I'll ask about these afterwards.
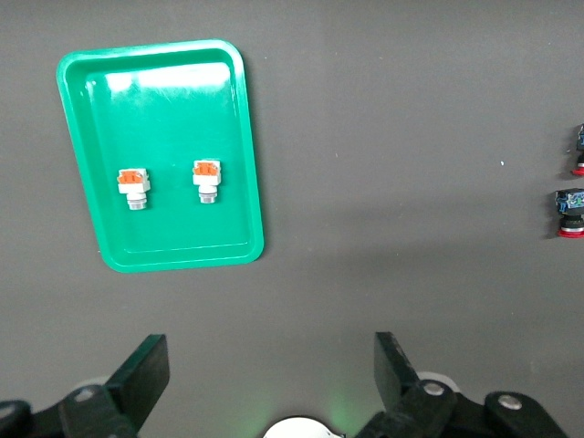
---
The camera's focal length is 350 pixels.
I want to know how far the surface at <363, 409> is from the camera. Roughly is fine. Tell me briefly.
Roughly 688 mm from the viewpoint.
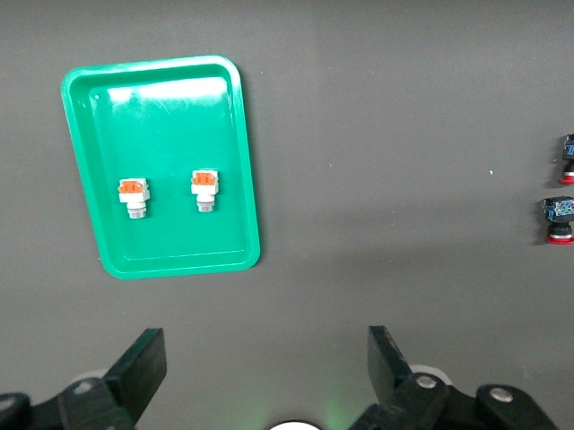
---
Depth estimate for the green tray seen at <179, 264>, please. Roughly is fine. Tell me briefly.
583 mm, roughly.
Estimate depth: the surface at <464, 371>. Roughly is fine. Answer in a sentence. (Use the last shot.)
That's 659 mm.
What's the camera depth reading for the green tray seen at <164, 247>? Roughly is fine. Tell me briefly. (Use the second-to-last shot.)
Looks like 593 mm.
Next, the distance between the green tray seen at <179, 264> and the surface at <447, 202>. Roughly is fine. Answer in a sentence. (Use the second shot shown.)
I get 460 mm.
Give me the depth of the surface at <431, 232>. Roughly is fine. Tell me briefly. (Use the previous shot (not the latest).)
Approximately 586 mm.
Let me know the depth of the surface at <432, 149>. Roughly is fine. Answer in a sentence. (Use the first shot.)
I'd say 549 mm.
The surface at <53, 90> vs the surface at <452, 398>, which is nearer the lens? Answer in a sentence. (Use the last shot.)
The nearer one is the surface at <452, 398>.
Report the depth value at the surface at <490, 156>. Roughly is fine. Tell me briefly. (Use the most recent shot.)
556 mm, roughly.
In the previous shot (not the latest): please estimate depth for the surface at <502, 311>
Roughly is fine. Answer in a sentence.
It's roughly 629 mm from the lens.
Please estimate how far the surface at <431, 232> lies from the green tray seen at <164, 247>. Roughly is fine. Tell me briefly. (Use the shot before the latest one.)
Roughly 446 mm.
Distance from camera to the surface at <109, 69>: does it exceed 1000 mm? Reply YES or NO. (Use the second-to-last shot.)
NO.
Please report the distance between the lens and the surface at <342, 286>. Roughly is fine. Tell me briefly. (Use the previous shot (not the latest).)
Around 614 mm.
